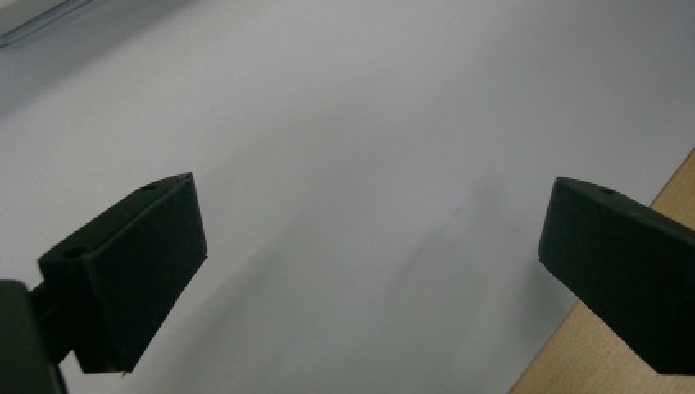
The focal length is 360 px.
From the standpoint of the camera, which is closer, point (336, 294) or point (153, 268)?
point (153, 268)

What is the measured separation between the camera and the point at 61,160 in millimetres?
141

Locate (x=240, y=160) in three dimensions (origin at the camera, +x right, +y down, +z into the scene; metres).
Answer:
(-0.041, -0.014, 0.137)

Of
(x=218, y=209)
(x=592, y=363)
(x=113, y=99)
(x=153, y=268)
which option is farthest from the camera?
(x=113, y=99)

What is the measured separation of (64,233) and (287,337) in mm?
91

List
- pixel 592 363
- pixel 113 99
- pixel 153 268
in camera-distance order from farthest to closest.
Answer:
1. pixel 113 99
2. pixel 592 363
3. pixel 153 268

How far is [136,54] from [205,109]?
51 millimetres

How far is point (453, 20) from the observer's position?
0.537ft

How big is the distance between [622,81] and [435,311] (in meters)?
0.124

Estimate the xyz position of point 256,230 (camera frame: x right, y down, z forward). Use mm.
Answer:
(-32, 12, 124)

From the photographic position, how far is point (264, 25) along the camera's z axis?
0.168 meters

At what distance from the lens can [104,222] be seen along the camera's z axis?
0.222ft

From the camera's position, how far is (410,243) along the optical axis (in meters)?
0.120

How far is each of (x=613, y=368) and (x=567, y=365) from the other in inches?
0.49

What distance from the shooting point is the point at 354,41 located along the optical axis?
0.527 feet

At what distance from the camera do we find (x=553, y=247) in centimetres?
8.9

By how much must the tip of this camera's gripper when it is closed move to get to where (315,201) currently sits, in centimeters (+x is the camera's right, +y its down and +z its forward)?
(-2.1, -0.1, 1.6)

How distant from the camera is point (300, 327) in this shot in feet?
0.360

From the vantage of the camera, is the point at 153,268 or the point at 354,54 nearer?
the point at 153,268

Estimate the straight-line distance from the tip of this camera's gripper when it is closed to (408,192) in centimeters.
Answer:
2.1

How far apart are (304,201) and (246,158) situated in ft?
0.098

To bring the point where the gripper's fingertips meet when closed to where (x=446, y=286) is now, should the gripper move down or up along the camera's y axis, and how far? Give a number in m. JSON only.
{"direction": "down", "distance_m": 0.026}

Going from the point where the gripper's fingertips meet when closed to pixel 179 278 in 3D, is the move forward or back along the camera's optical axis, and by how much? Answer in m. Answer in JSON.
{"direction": "back", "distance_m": 0.030}

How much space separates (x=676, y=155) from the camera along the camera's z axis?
0.427ft

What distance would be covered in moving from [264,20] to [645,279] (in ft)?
0.566

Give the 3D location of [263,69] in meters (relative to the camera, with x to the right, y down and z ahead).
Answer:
(-0.037, -0.056, 0.156)

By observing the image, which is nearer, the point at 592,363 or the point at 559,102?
the point at 592,363
